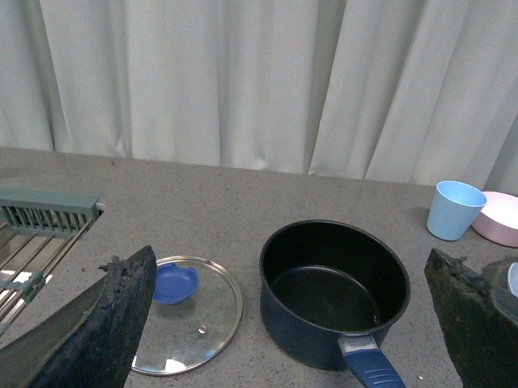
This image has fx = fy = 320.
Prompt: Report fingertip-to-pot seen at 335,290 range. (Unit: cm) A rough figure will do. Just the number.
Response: 36

